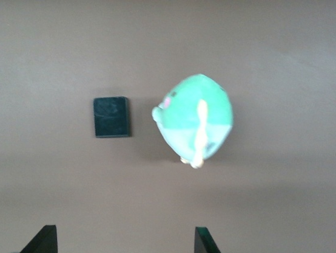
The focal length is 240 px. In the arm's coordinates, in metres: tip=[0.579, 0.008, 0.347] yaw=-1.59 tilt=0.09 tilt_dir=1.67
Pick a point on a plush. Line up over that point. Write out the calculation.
Plush: at (196, 119)
Going straight down, the gripper lands at: (151, 154)
Offset right in the image ~ 0.072 m
Offset up in the image ~ 0.075 m
Image right, in the arm's axes = (cos(yaw), sin(yaw)) = (cos(-1.59), sin(-1.59)) = (-0.019, -1.000)
Image up, in the arm's axes = (-sin(yaw), cos(yaw)) = (1.000, -0.019)
Move = offset right * image right + offset up * image up = 0.072 * (-0.019, -1.000) + 0.075 * (1.000, -0.019) = (0.074, -0.073) m
New position = tip + move = (0.579, 0.008) + (0.074, -0.073) = (0.653, -0.065) m
Distance to move = sqrt(0.074**2 + (-0.073)**2) = 0.104 m
Lined up already (within 0.02 m)? 0.104 >= 0.02, so no
